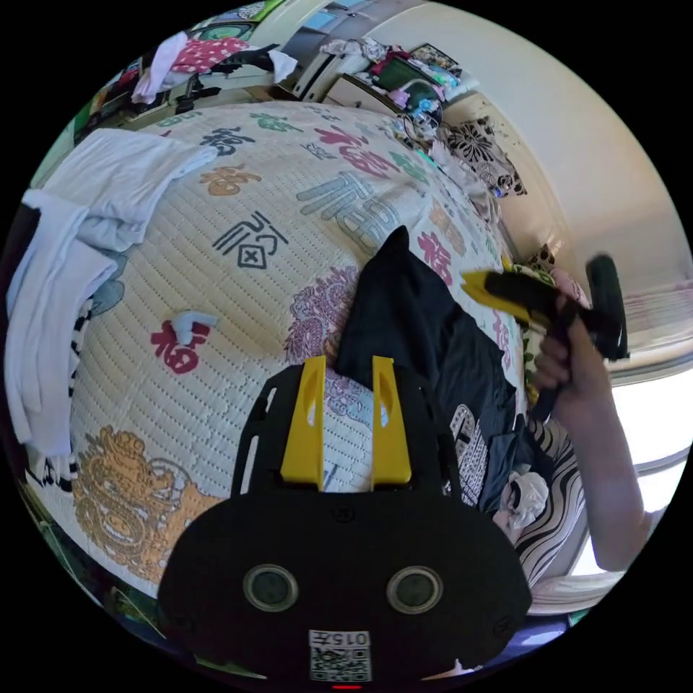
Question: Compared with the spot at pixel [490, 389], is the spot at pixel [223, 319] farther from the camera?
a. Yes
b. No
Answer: b

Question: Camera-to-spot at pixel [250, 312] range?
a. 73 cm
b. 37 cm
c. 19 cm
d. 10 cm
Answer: c

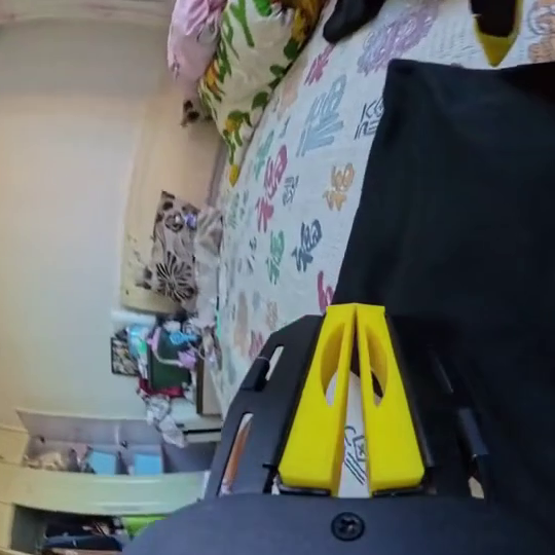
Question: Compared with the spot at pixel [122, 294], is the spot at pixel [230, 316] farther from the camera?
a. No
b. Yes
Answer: a

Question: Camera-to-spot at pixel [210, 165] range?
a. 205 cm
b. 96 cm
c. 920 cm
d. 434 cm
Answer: a

